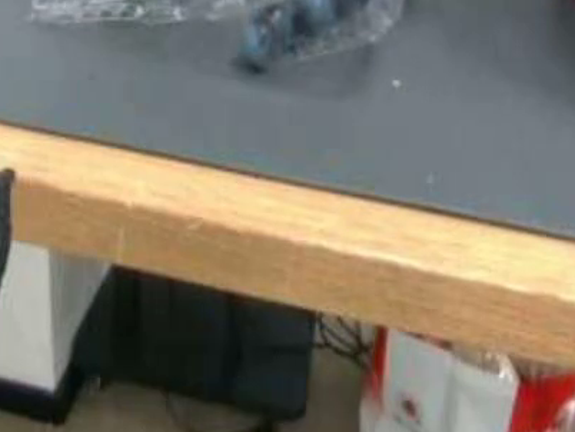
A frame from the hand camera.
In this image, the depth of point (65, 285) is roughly 1210 millimetres.
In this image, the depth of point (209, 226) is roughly 251 millimetres.
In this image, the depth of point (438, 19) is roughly 459 millimetres.
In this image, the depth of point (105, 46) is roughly 355 millimetres.
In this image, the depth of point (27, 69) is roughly 322 millimetres.
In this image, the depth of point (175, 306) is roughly 1387 millimetres.
